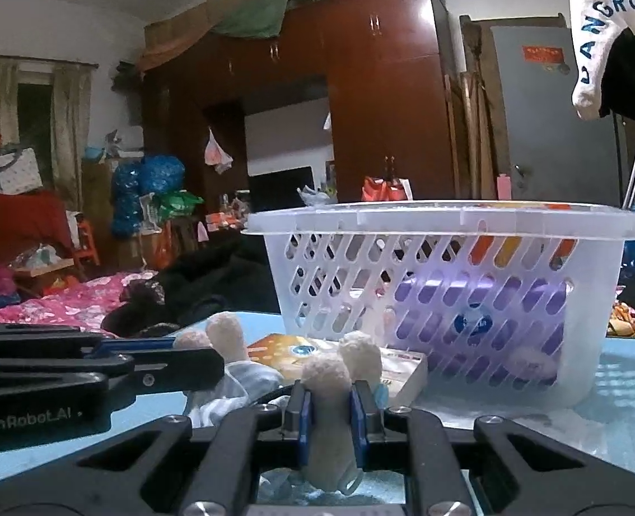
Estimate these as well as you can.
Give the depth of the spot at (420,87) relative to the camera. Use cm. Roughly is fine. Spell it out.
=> Two hundred thirty-three centimetres
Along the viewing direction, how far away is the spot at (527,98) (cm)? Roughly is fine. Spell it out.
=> Two hundred twenty-eight centimetres
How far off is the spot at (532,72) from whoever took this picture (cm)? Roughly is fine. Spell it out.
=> Two hundred twenty-four centimetres
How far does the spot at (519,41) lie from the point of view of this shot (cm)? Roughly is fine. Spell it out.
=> Two hundred twenty-three centimetres
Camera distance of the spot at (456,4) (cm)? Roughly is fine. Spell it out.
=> Two hundred fifty-nine centimetres
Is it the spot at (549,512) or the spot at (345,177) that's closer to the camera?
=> The spot at (549,512)
